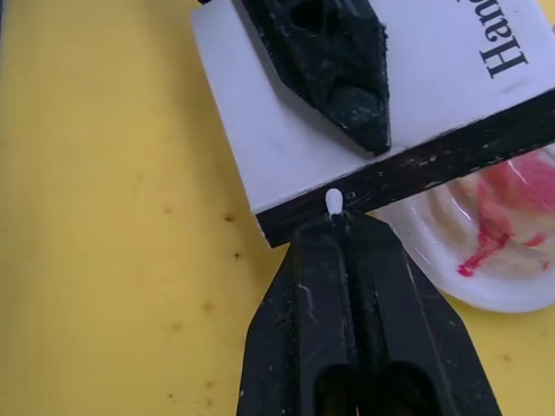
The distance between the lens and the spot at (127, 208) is 18.1 cm.
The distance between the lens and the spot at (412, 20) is 10.9 cm.
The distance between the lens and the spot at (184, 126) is 20.3 cm.
